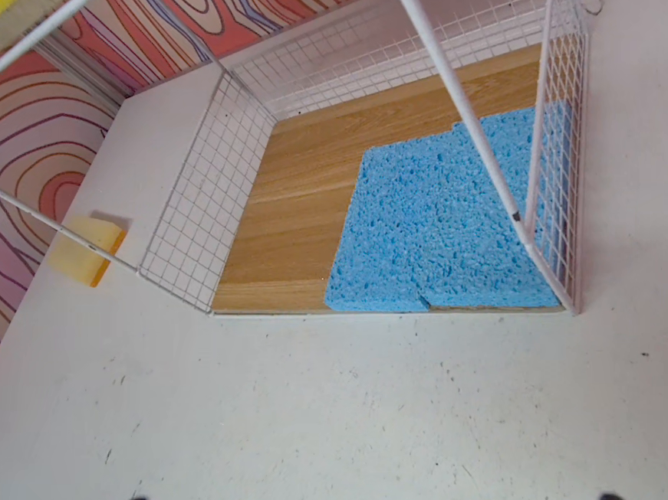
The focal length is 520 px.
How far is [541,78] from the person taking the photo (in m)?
0.251

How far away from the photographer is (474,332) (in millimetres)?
304

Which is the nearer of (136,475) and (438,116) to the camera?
(438,116)

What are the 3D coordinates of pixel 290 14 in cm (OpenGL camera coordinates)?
(-5.5, 28.4, -65.4)

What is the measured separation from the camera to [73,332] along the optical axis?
590mm

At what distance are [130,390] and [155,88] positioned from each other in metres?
0.474

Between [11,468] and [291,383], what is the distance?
35.4cm

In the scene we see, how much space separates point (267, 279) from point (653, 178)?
278mm

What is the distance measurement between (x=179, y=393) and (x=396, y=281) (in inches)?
8.79

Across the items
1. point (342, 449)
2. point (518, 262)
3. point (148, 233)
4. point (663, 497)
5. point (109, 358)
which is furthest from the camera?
point (148, 233)

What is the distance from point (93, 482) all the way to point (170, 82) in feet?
1.704

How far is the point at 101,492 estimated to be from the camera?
1.449ft

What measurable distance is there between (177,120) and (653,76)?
0.560 metres

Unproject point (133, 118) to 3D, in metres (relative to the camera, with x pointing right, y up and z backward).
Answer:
(-0.298, 0.186, -0.785)

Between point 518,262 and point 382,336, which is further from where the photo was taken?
point 382,336

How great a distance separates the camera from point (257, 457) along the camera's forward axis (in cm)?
36.0

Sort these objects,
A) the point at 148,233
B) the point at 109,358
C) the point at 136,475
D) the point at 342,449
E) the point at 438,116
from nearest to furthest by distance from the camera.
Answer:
the point at 342,449 → the point at 438,116 → the point at 136,475 → the point at 109,358 → the point at 148,233

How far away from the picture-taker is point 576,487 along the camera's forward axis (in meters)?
0.238

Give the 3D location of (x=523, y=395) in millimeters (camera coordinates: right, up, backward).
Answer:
(101, -72, -271)

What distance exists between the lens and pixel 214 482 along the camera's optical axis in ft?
1.222

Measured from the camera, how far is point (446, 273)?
299mm

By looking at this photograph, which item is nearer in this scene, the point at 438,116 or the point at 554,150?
the point at 554,150

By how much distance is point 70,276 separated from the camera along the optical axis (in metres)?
0.645
